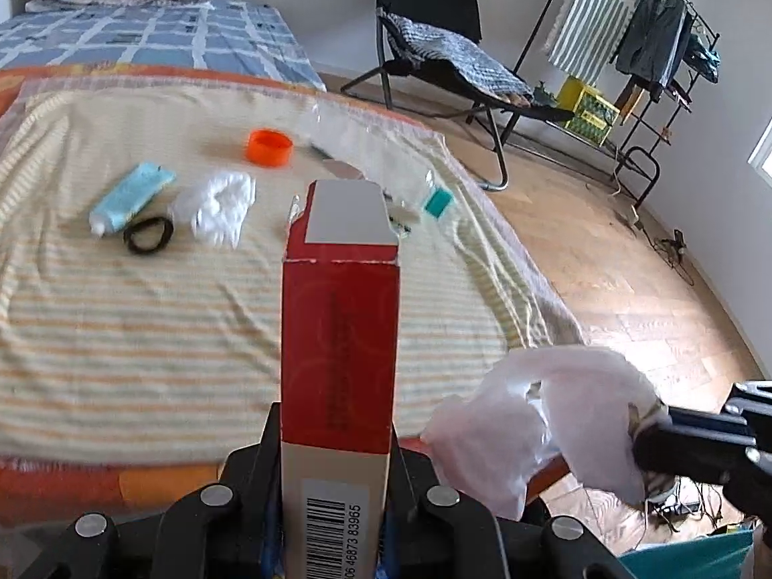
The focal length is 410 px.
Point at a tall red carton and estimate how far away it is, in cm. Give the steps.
Position in the image: (340, 371)
Edges: (281, 434), (391, 438)
Size in pixels = √((391 − 281)² + (438 − 434)²) = 110 px
Actual size ≈ 2.1 cm
Distance = focal length × actual size / size in pixels = 410 × 2.1 / 110 = 7.8 cm
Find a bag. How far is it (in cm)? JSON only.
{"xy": [533, 420], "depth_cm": 12.4}
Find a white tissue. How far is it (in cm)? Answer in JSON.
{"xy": [221, 208], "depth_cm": 30.2}
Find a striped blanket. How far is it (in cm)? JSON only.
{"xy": [112, 319], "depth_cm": 23.5}
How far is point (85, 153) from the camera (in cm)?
32.6
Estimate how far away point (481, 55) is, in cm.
122.6
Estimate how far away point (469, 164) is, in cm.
147.5
